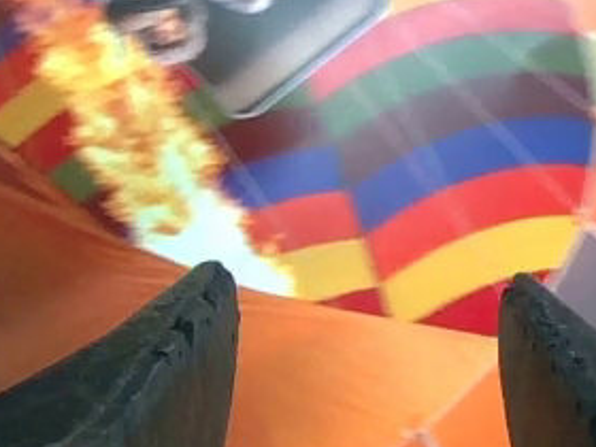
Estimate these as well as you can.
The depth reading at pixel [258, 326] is 20.9 cm.
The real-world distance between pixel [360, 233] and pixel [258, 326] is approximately 3.1 cm.
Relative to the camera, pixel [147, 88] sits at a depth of 18.1 cm.
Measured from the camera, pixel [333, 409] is 22.4 cm away.
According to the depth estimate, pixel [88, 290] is 19.3 cm from the camera.
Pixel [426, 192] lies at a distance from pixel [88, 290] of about 7.7 cm.
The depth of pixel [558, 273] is 23.1 cm.
